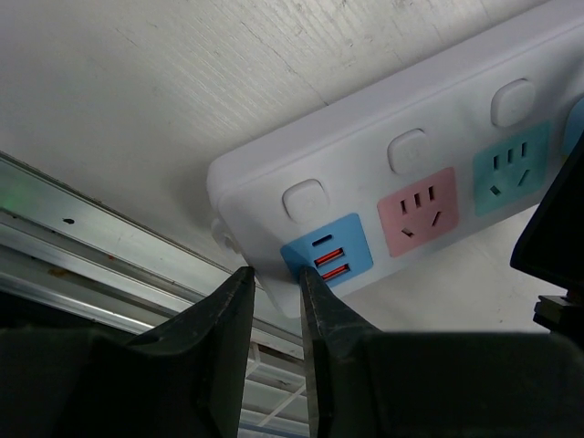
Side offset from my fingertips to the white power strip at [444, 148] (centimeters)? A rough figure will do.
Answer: For the white power strip at [444, 148]: 6 centimeters right.
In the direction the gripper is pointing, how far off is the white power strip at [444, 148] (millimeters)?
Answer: Around 22 millimeters forward.
